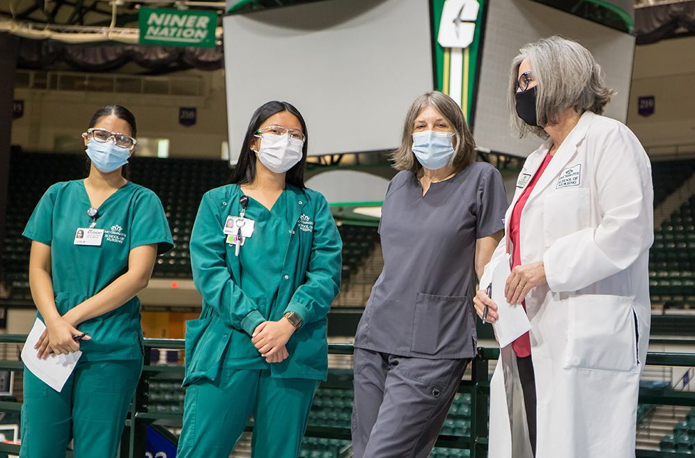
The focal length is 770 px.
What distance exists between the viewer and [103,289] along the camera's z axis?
9.99ft

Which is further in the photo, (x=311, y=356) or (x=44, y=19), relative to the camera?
(x=44, y=19)

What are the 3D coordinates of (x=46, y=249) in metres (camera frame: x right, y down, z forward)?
(-1.22, 0.08, 3.14)

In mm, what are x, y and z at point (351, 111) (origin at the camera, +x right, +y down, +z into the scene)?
(45, -1390, 9102)

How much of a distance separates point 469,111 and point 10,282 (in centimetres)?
1309

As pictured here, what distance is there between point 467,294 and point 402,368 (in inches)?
13.5

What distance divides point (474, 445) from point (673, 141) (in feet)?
56.2

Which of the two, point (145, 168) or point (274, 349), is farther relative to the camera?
point (145, 168)

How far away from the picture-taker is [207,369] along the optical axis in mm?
2703

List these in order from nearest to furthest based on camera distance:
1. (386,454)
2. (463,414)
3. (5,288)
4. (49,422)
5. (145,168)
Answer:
1. (386,454)
2. (49,422)
3. (463,414)
4. (5,288)
5. (145,168)

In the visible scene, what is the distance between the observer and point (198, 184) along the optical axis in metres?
20.2

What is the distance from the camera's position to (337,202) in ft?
31.1

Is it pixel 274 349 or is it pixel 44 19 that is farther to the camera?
pixel 44 19

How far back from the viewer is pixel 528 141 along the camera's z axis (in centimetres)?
887

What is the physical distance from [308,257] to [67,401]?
1.08 metres

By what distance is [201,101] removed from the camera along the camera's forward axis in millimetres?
21219

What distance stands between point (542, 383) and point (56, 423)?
6.00 ft

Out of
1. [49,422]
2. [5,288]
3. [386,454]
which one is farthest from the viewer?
[5,288]

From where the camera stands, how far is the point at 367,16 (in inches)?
345

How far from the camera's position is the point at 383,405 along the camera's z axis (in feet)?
8.42

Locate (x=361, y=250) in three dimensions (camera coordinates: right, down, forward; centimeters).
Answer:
(34, 52, 1845)

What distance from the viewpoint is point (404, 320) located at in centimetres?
263

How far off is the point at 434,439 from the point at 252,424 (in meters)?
1.42
